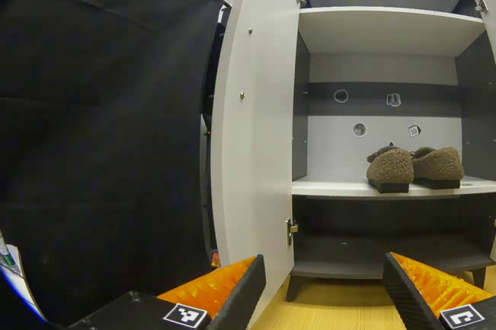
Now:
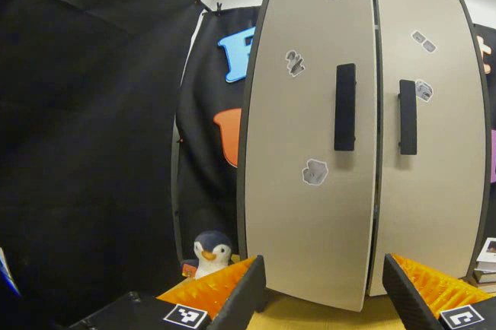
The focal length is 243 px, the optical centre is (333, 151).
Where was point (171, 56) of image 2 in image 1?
[194, 52]
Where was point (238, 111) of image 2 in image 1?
hidden
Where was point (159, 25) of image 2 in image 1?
[180, 22]
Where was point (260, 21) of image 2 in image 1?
hidden
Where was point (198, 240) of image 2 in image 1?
hidden
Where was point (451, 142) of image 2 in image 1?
moved
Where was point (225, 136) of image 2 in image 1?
hidden
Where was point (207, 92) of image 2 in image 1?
hidden
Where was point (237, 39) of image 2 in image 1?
hidden
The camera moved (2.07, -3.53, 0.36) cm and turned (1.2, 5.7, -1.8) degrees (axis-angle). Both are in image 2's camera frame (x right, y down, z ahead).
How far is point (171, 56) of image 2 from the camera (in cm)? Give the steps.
Match in image 1: (194, 52)
Lens distortion: too large to triangulate
Estimated depth ≈ 84.7 cm
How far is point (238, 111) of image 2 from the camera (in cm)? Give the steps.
Match in image 1: hidden, so can't triangulate
Estimated depth ≈ 104.1 cm
